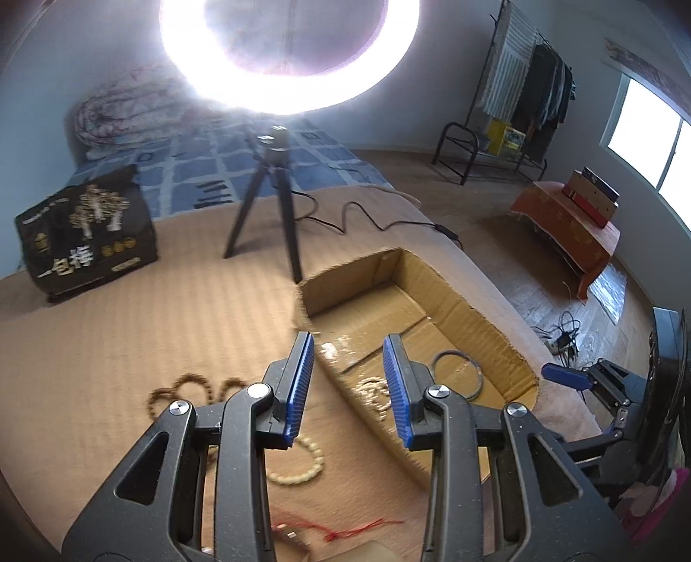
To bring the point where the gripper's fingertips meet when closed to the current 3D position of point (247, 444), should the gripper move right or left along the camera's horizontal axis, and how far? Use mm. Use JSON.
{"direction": "left", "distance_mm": 25}

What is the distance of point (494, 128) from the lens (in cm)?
161.1

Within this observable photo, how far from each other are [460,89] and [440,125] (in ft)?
1.244

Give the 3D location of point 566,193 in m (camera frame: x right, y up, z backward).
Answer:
(1.471, 0.536, -1.264)

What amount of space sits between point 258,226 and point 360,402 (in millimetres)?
335

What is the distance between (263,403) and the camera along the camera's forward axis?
0.237ft

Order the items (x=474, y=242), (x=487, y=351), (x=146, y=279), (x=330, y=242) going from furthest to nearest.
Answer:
1. (x=474, y=242)
2. (x=330, y=242)
3. (x=146, y=279)
4. (x=487, y=351)

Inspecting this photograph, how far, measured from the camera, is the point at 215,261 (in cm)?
35.5

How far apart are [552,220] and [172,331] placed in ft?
5.638

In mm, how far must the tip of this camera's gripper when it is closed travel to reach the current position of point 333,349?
162

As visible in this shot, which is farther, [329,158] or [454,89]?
[454,89]

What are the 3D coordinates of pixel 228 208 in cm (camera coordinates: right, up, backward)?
(-21.8, 12.0, -44.8)

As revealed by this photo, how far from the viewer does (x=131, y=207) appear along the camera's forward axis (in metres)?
0.265

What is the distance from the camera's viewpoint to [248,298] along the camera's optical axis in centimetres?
32.3

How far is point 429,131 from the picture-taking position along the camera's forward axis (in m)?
1.849

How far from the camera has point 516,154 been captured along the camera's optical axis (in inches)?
70.43

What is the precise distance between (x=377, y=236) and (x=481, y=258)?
0.812 meters

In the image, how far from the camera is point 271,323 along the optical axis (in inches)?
11.97

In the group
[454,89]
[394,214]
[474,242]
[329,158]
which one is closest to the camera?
[394,214]

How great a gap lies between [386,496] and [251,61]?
438 millimetres

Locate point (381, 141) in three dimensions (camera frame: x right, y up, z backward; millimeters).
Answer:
(254, 965, -1767)

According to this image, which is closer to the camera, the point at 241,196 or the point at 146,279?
the point at 146,279

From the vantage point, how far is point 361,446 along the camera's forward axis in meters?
0.219

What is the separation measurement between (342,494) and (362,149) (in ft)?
6.287

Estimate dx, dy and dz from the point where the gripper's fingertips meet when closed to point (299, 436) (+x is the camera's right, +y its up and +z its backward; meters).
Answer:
(-0.044, -0.120, -0.085)

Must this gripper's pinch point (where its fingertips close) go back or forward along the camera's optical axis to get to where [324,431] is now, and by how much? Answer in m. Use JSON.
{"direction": "forward", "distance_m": 0.095}

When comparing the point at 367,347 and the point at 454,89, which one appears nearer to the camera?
the point at 367,347
